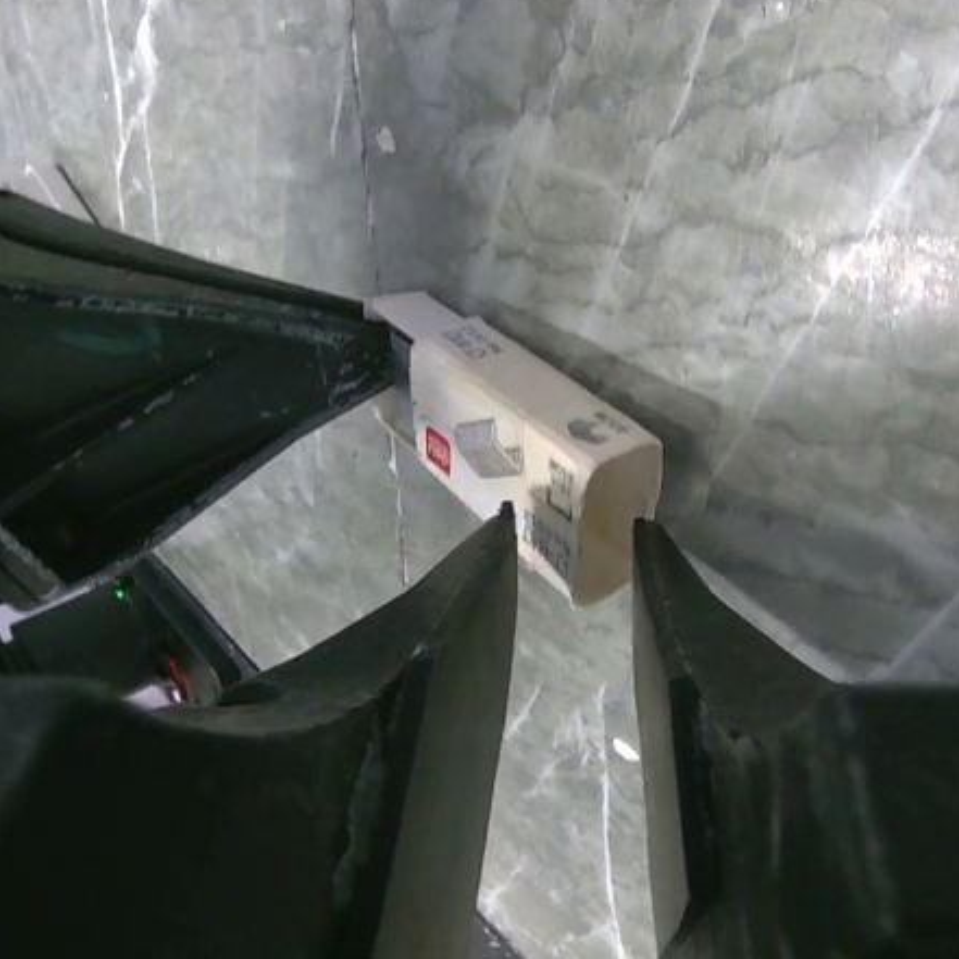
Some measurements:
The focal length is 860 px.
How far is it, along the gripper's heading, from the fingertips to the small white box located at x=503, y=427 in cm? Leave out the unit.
1.5
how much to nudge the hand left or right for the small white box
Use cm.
1.2 left
